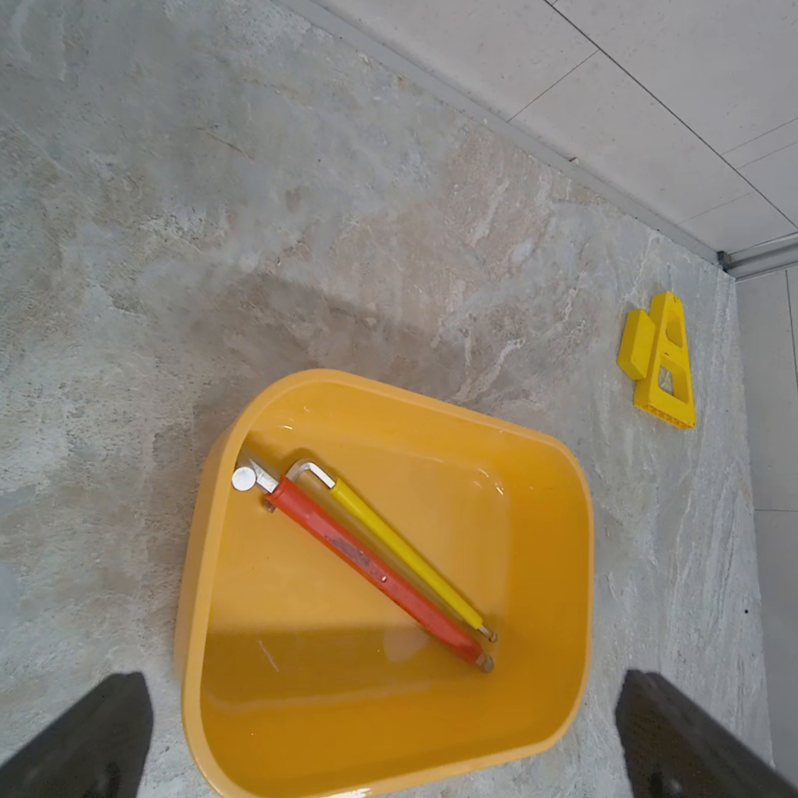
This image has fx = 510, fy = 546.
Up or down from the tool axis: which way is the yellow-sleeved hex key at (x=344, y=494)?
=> down
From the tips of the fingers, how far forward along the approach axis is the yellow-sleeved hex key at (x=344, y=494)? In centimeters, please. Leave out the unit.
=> 16.8
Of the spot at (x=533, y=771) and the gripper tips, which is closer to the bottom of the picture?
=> the spot at (x=533, y=771)
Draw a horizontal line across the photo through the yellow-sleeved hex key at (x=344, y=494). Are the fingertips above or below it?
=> below
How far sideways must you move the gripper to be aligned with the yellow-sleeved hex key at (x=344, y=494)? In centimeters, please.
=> 2.3 left
